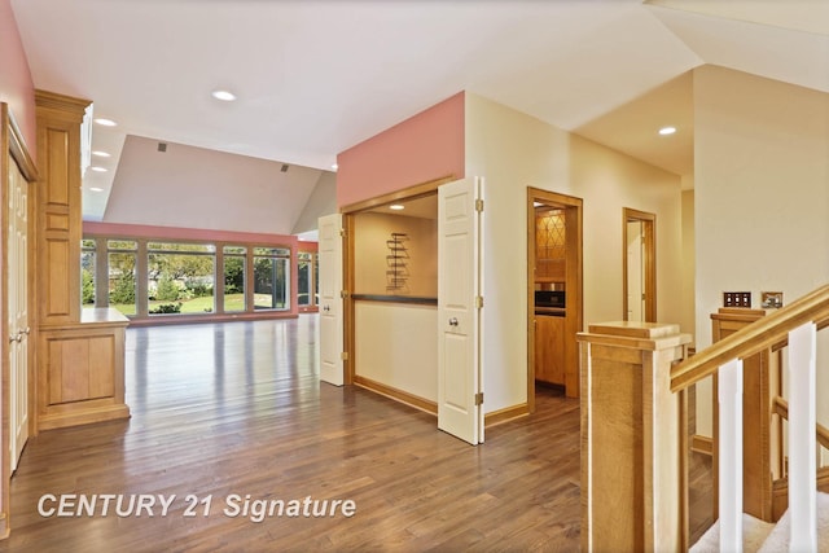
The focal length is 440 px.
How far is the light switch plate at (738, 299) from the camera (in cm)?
298.8
